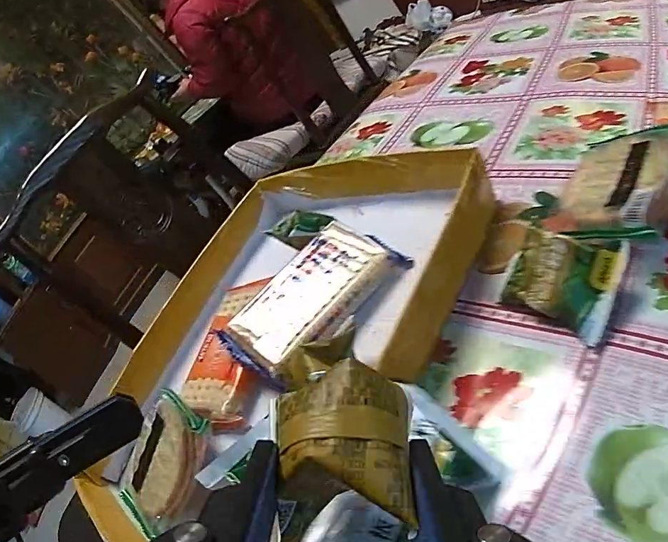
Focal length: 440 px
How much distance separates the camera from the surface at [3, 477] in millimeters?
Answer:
104
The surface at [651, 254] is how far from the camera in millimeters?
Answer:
180
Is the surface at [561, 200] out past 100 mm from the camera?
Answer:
Yes.
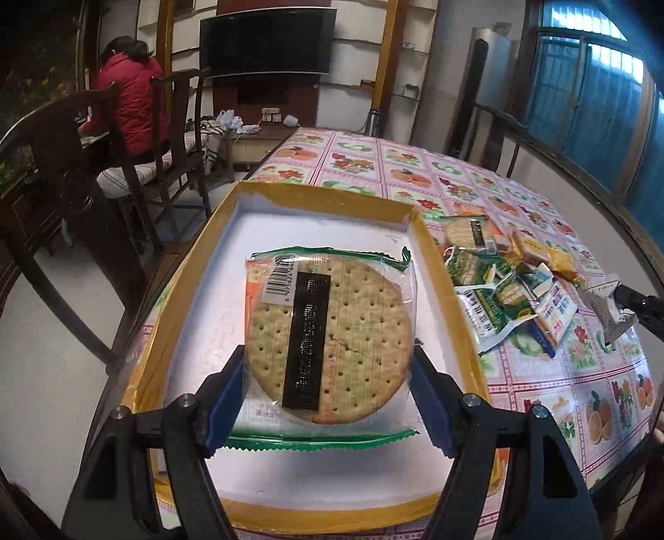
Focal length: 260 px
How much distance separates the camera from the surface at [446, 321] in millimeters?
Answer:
204
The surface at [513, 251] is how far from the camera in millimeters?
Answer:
322
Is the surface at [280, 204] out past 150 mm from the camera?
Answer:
Yes.
